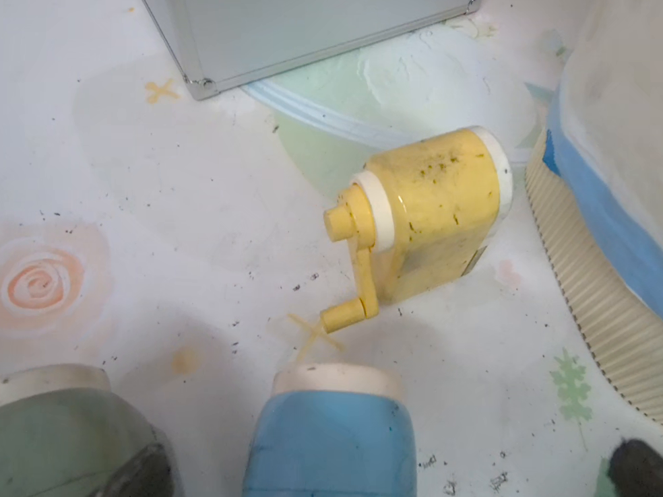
<question>What depth would a depth sensor at the camera report for pixel [427, 306]? Report lengths in centimetres.</question>
<answer>Approx. 25.7 cm</answer>
<question>For this image, determine the depth of pixel [308, 304]. Report lengths in centimetres.</question>
<answer>Approx. 25.6 cm</answer>
<question>depth from camera for pixel [170, 298]
Report lengths in centimetres.</question>
<answer>Approx. 25.6 cm</answer>
